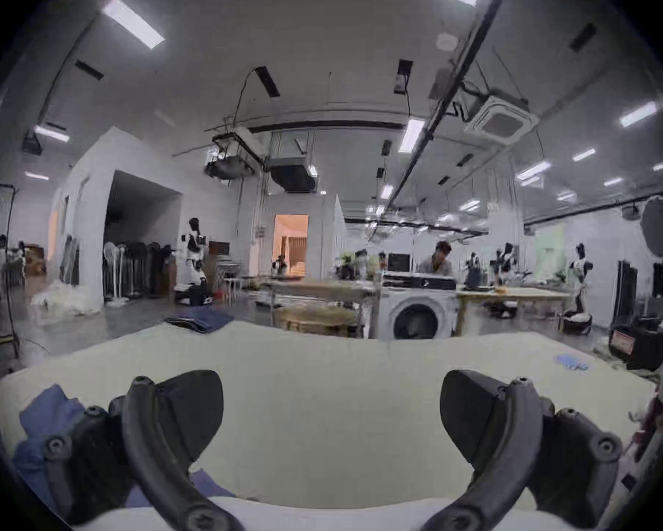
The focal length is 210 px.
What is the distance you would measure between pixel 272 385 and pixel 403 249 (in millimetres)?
8080

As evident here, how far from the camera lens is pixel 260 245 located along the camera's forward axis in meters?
6.40

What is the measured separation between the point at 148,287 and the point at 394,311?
4821mm

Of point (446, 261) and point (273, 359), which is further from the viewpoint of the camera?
point (446, 261)

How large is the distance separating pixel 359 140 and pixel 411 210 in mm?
3444

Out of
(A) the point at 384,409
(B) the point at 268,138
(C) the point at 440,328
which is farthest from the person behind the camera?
(B) the point at 268,138

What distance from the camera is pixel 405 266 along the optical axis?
7870mm

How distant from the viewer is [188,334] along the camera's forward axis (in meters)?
0.66

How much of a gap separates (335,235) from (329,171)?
10.832 ft

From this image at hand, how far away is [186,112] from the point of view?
3.74m

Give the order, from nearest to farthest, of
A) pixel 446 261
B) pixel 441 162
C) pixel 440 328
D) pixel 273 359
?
pixel 273 359, pixel 440 328, pixel 446 261, pixel 441 162

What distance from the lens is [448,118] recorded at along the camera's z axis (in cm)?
422.5

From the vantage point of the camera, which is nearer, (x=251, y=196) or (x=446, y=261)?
(x=446, y=261)

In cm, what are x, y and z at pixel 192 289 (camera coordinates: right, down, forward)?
(-233.0, 38.9, 296.7)

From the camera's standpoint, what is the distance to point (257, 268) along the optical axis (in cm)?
630.5

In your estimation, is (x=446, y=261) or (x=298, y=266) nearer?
(x=446, y=261)

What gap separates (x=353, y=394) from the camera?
0.46 m

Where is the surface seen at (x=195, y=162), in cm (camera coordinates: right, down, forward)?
(-399.2, -309.7, 482.9)

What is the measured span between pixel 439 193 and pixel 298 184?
6164mm

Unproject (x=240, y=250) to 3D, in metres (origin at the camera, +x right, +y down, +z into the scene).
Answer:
(-2.683, -0.445, 5.784)

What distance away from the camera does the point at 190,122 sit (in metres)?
4.14

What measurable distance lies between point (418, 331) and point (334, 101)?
4.72 m

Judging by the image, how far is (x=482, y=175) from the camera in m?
5.63
